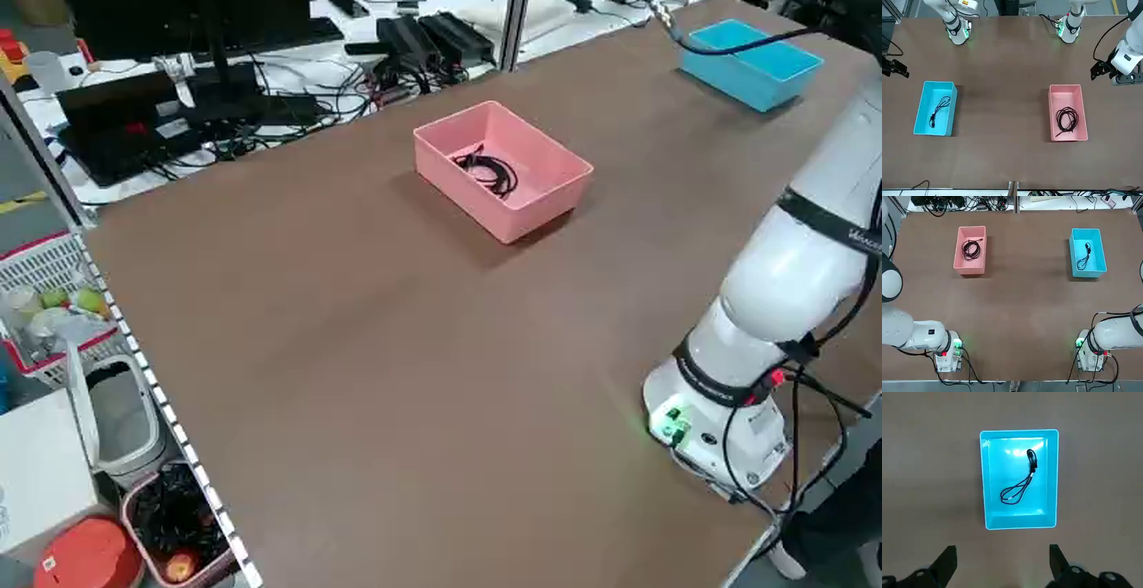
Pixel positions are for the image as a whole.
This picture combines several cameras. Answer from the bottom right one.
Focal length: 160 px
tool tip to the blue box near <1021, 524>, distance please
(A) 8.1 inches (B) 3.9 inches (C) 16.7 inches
(C)
